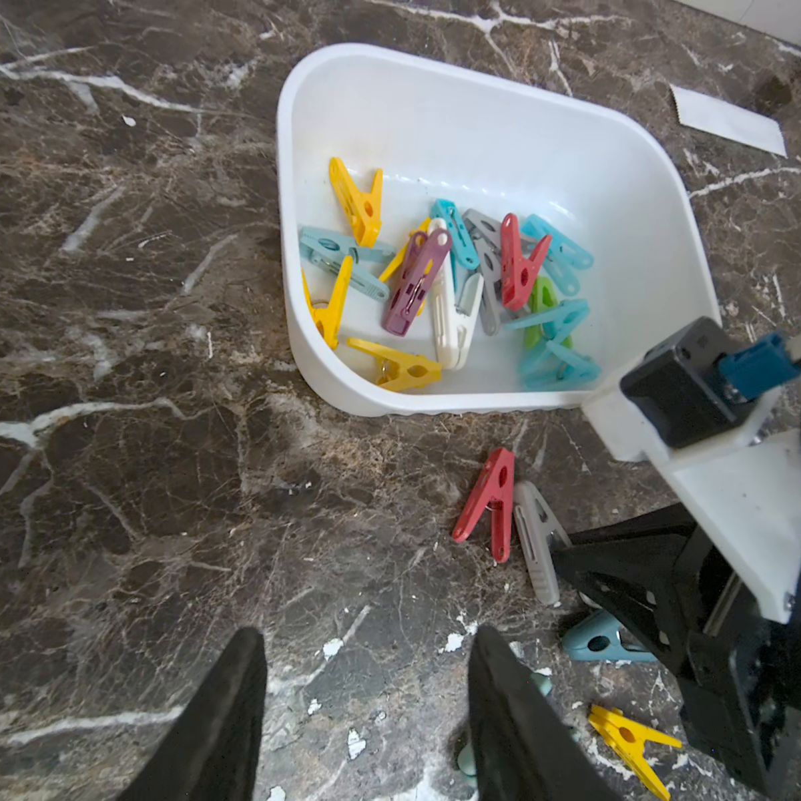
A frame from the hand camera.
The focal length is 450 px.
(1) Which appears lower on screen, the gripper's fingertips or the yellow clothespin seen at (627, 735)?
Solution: The yellow clothespin seen at (627, 735) is lower in the photo.
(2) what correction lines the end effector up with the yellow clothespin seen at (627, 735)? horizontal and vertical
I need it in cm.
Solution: Move 13.9 cm right and 16.8 cm down to align with the yellow clothespin seen at (627, 735).
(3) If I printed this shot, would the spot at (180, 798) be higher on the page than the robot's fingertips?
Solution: No.
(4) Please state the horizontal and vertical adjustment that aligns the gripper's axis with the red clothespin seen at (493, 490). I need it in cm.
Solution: In the tool frame, pointing the fingers straight at the red clothespin seen at (493, 490) calls for a shift of 6.9 cm right and 6.1 cm down.
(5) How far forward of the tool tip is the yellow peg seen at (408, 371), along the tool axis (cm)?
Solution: Something like 16.0 cm.
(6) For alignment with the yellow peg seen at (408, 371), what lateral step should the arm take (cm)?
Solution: Estimate: 2.4 cm right.
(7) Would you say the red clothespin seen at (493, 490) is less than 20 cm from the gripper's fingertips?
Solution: yes
